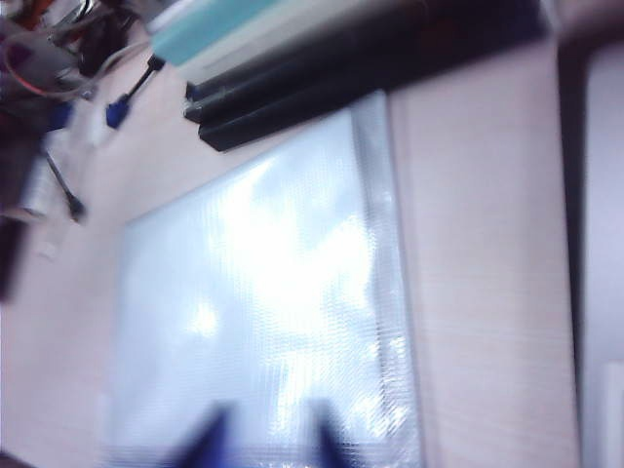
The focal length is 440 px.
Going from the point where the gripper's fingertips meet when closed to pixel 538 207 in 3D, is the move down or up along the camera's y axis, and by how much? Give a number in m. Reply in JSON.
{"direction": "up", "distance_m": 0.050}

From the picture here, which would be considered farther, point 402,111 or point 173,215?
point 173,215

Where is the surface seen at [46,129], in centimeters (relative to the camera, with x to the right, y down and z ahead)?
(-50.0, -19.1, 82.1)

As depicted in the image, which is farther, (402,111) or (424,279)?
(402,111)

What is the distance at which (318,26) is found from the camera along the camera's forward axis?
295mm

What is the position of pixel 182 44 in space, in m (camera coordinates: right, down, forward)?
(-0.104, -0.145, 0.343)

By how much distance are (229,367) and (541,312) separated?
220mm

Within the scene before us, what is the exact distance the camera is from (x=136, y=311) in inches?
17.51

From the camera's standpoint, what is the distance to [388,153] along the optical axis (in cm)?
29.5

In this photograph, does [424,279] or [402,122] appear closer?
[424,279]

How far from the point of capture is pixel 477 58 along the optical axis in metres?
0.259

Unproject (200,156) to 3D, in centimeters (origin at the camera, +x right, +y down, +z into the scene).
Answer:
(-12.0, -7.8, 45.5)

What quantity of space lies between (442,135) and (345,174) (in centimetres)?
7.2

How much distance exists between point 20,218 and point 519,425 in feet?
2.673

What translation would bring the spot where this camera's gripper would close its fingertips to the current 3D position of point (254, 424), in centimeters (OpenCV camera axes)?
(-3.3, 9.2, 20.3)

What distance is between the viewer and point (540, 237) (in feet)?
0.708

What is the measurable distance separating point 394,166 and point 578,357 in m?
0.153

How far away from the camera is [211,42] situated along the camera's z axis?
1.091ft

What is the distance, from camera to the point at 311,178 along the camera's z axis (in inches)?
13.19

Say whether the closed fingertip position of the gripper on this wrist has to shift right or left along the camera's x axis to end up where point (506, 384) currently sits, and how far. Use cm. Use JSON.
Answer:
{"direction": "right", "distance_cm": 9.6}

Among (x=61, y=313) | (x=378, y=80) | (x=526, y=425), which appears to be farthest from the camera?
(x=61, y=313)

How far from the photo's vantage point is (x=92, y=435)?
43.4 centimetres

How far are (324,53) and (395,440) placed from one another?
0.793 ft

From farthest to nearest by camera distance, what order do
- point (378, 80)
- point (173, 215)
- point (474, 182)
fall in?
point (173, 215), point (378, 80), point (474, 182)

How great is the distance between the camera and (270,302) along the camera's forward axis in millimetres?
322

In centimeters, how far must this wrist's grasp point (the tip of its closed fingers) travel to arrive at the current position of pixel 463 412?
14.9

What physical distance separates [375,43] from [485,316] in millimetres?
174
